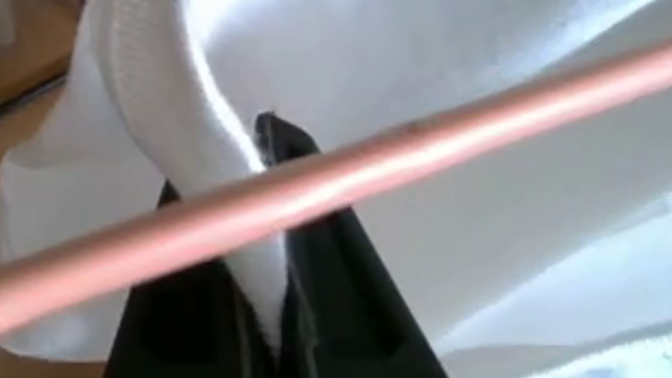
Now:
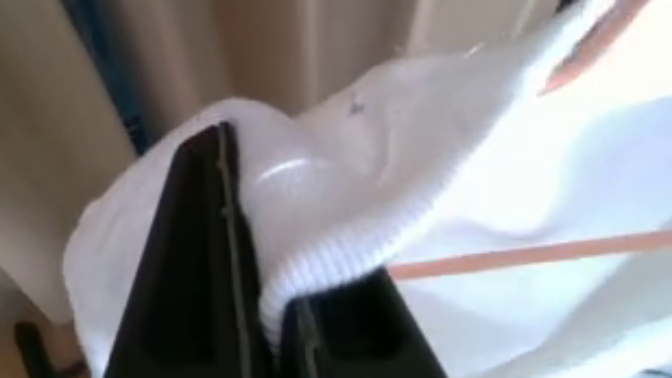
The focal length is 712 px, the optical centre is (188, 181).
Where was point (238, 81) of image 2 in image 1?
out of view
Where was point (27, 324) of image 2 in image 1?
out of view
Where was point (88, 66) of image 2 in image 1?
out of view
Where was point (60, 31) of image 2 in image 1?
out of view
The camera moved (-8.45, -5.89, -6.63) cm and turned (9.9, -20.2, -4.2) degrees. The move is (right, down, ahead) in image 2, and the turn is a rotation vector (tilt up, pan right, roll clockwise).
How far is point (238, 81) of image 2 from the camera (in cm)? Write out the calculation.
In image 1: out of view, so can't triangulate
Estimated depth ≈ 98.4 cm
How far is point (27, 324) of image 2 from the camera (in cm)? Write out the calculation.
In image 1: out of view, so can't triangulate
Estimated depth ≈ 129.6 cm
